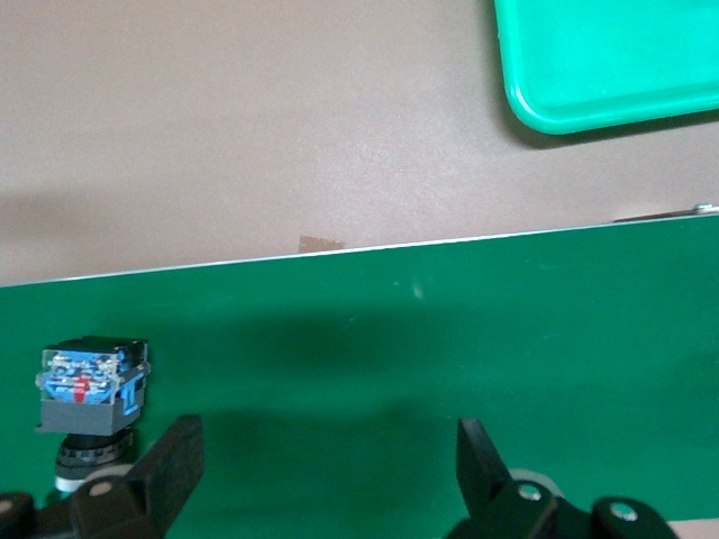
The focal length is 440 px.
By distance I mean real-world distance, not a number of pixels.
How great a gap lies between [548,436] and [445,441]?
50mm

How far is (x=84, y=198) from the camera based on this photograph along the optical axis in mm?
287

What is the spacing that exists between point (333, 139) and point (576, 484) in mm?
236

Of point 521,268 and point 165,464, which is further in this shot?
point 521,268

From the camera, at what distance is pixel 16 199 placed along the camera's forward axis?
0.946 feet

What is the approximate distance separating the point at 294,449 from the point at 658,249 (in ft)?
0.661

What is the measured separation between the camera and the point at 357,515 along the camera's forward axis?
0.216 metres

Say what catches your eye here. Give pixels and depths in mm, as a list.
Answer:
- green-capped button [93,387]: 191 mm

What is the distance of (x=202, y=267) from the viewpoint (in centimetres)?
21.3

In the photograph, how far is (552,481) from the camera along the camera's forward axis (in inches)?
8.32

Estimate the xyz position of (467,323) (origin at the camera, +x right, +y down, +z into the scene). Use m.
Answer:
(0.051, 0.025, 0.210)

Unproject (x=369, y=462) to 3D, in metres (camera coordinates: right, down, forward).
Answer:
(0.003, 0.095, 0.215)

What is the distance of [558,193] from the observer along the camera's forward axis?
0.275 m

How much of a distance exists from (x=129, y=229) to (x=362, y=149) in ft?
0.533

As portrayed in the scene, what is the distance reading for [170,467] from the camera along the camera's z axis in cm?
12.4

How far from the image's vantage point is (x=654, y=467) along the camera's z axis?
210mm

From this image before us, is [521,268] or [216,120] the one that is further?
[216,120]

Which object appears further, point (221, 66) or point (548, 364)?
point (221, 66)
